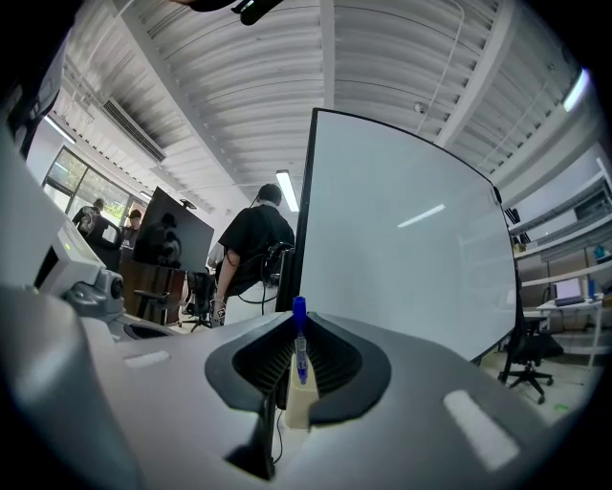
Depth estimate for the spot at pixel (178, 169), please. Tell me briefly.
Roughly 216.7 centimetres from the viewpoint.
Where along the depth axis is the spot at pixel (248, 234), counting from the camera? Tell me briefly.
About 76.5 centimetres from the camera.
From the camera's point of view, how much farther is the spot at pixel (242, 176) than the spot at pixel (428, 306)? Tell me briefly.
Estimated 222.0 centimetres.
